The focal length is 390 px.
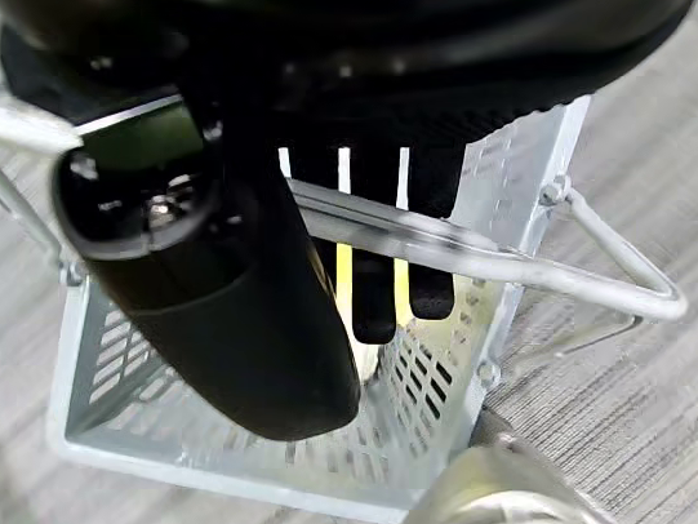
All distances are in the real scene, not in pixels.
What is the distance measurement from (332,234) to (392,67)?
5.2 centimetres

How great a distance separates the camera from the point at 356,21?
0.053 meters

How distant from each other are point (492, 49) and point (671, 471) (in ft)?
2.489

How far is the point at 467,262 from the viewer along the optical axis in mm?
116

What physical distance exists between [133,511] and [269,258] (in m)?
0.790

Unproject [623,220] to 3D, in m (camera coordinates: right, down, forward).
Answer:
(0.439, -0.066, 0.628)

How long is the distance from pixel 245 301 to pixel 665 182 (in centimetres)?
78.1

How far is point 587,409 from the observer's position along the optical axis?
586 mm

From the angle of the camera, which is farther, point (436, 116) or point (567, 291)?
point (567, 291)

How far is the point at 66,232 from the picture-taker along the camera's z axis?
2.48 inches

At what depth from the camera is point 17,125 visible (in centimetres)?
9.6

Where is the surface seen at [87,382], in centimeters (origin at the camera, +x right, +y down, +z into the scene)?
(-18.1, 8.4, 26.6)

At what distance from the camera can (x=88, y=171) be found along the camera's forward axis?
0.061 m

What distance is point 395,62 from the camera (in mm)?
58

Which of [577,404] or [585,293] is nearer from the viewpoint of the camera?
[585,293]

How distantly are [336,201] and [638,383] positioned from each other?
0.684 meters

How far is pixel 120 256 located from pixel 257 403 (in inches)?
1.78

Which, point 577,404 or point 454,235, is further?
point 577,404

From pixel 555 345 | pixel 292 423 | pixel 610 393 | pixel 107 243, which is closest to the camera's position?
pixel 107 243

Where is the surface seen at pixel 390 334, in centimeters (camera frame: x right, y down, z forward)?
(1.4, 2.5, 13.4)

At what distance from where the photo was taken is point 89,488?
2.141ft

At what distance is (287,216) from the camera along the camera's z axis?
0.072 m

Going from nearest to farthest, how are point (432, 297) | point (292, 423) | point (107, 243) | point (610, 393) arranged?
1. point (107, 243)
2. point (292, 423)
3. point (432, 297)
4. point (610, 393)
